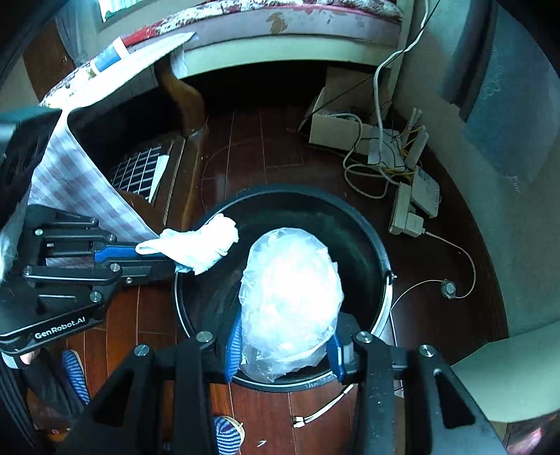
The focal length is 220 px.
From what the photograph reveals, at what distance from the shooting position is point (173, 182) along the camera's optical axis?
19.90 inches

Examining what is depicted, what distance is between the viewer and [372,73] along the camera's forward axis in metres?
0.574

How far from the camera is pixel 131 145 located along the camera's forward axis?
2.035ft

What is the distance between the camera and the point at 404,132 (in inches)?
24.50

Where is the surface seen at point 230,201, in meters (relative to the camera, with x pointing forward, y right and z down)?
(0.263, -0.065, -0.050)

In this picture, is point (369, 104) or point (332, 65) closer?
point (332, 65)

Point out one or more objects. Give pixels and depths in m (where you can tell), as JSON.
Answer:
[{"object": "cardboard box", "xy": [336, 123], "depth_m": 0.566}, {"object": "crumpled clear plastic bag", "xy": [290, 294]}]

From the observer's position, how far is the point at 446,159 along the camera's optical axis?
497 mm

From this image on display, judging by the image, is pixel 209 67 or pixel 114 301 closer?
pixel 114 301

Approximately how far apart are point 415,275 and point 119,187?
864 millimetres

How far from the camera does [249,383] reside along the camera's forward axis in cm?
16.5

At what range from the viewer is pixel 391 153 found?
582 mm

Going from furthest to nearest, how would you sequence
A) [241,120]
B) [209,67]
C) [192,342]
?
[241,120] → [209,67] → [192,342]

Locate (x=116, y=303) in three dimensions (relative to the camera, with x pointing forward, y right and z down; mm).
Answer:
(442, -450, 170)

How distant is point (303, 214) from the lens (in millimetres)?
294

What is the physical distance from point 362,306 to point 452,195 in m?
0.546

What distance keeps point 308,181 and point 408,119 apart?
512 mm

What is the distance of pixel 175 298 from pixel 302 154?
1.934 feet
